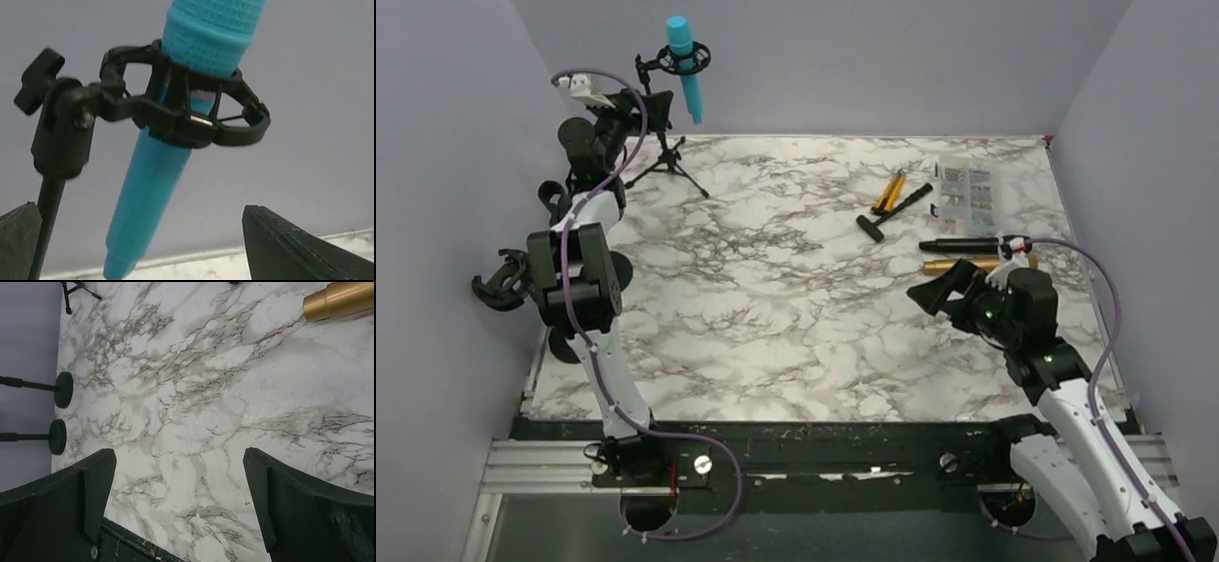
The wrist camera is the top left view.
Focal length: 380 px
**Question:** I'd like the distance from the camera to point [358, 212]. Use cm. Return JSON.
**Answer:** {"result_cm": 71.8}

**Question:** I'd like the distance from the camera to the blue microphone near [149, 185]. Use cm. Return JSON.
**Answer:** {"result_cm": 22.8}

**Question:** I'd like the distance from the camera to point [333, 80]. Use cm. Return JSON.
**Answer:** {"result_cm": 44.4}

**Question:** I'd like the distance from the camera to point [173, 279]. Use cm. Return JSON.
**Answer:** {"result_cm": 47.5}

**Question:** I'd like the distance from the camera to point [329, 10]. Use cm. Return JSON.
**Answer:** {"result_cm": 37.5}

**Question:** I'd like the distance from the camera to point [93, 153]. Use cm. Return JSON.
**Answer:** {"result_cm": 34.5}

